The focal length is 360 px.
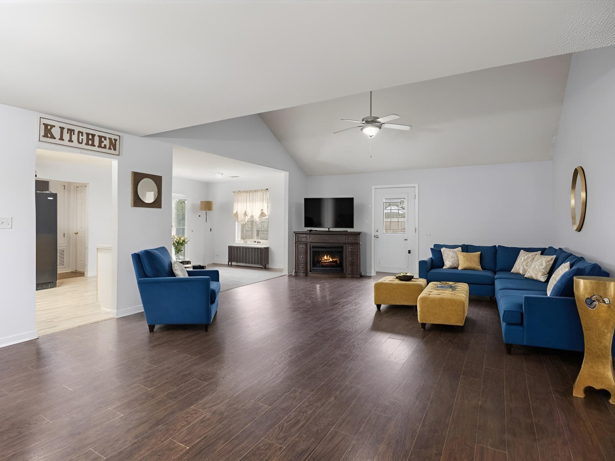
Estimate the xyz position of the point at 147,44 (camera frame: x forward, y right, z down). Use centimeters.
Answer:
(240, -109, -126)

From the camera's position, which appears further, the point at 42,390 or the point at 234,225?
the point at 234,225

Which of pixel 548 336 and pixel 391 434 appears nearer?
pixel 391 434

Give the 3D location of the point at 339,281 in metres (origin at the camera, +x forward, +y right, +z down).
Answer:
(7.63, 0.68, 1.08)

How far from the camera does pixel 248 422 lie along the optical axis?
2.21 m

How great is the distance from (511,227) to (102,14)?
294 inches

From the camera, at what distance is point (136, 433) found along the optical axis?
6.80 ft

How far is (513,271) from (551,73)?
2946 millimetres

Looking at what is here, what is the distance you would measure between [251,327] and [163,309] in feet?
3.28

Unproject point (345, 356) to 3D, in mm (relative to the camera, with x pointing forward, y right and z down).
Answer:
(3322, 348, 1164)

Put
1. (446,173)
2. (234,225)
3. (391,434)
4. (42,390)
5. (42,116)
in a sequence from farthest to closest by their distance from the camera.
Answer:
(234,225)
(446,173)
(42,116)
(42,390)
(391,434)

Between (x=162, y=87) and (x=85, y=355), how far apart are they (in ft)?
8.38

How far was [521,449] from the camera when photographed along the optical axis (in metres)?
1.99

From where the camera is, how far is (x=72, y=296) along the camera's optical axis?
572cm

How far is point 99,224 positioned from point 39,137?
4451 mm

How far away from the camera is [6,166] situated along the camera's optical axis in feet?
11.6

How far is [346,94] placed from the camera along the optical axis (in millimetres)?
3373

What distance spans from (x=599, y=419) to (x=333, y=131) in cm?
608

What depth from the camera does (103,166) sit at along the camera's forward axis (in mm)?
7516

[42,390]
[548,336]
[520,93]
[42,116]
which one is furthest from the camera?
[520,93]

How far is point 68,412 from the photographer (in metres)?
2.30

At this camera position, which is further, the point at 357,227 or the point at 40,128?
the point at 357,227

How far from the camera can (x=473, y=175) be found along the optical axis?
7.59m
